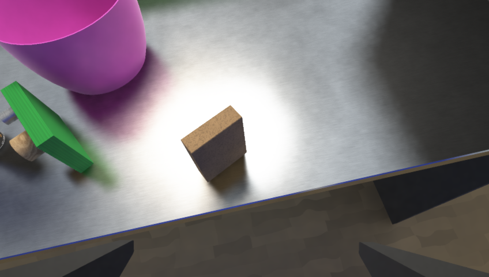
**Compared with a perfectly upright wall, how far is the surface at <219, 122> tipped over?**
90 deg

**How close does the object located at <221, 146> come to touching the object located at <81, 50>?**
23 centimeters

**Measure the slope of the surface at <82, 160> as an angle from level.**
90 deg

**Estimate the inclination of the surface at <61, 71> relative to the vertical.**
4 deg

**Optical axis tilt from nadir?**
28 deg

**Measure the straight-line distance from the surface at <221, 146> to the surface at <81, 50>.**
28 centimeters

